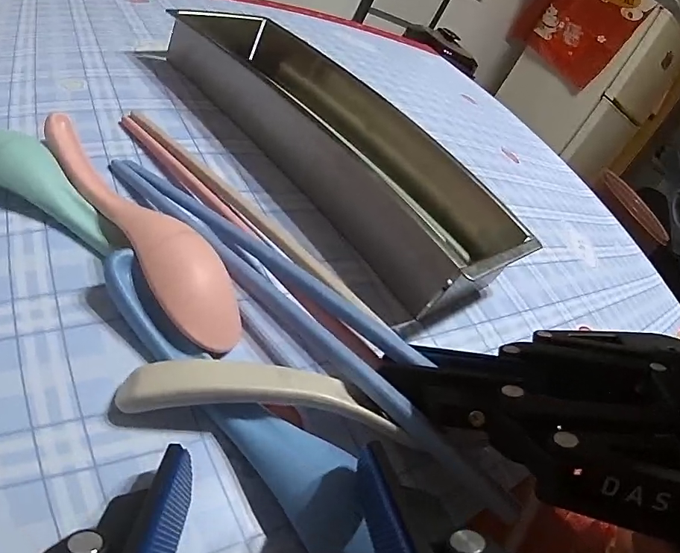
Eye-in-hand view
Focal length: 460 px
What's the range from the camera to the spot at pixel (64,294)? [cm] ~14.3 centimeters
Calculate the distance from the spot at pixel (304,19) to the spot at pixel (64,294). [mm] ~564 millimeters
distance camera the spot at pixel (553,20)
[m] ~1.622 meters
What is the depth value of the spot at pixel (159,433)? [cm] ~12.7 centimeters
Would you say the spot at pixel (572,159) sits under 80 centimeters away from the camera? nope
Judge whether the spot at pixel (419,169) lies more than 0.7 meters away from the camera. nope
